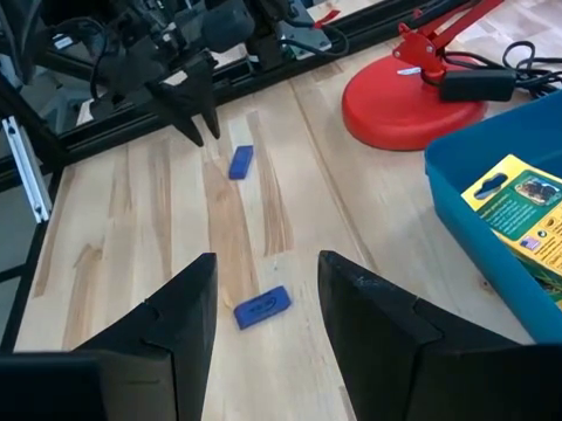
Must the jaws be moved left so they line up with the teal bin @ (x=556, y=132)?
Nope.
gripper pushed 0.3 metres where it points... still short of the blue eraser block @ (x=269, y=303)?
Nope.
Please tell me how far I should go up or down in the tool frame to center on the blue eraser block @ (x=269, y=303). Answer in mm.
You'd move 135 millimetres down.
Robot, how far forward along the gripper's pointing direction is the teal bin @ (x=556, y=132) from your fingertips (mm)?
I'd say 220 millimetres.
